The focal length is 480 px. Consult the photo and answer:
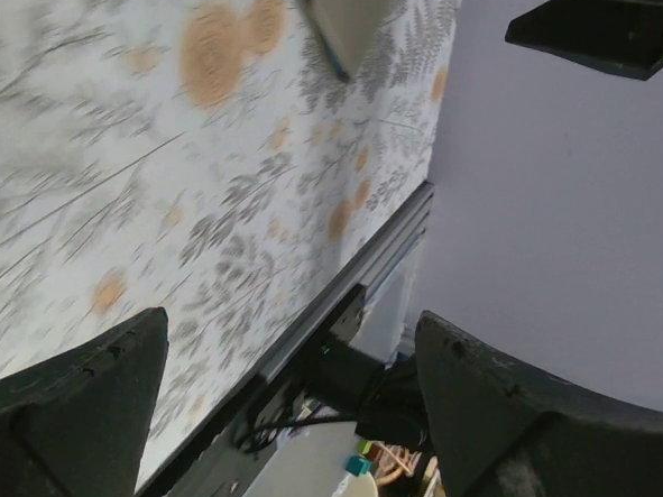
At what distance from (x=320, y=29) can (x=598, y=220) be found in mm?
445

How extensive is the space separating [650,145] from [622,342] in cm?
27.2

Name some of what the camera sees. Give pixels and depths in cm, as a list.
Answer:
- card holder (355,16): 30.3 cm

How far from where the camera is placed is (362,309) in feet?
1.781

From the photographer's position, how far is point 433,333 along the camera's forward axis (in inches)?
4.77

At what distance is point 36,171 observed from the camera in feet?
0.535

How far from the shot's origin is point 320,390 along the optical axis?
444mm

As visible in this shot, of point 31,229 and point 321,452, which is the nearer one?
point 31,229

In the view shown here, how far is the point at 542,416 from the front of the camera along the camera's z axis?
0.227 ft

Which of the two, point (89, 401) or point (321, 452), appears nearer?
point (89, 401)

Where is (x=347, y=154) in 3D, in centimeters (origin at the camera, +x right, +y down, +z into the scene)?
(1.2, -7.5, 38.9)

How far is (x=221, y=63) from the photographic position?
0.227 m

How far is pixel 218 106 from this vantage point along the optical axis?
9.26 inches

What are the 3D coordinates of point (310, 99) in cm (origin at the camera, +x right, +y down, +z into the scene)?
(-1.4, -9.6, 31.1)

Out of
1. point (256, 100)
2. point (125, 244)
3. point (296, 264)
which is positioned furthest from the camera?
point (296, 264)

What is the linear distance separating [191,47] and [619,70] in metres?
0.242

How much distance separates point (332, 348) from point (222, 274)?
19.6 centimetres

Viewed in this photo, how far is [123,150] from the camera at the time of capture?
194 millimetres
